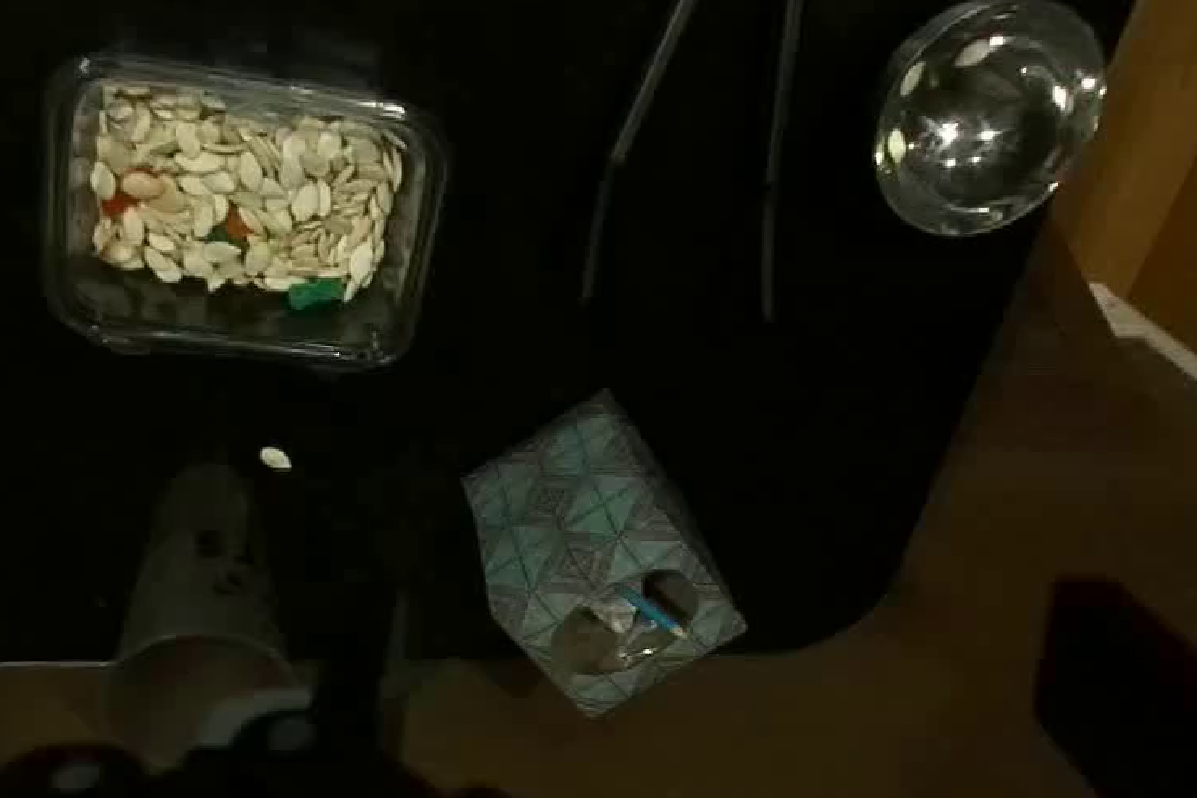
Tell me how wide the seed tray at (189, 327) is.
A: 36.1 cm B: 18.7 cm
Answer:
B
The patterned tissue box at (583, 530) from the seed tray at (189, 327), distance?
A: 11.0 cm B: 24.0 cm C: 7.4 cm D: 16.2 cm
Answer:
B
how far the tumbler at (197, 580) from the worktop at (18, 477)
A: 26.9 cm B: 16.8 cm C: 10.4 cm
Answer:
B
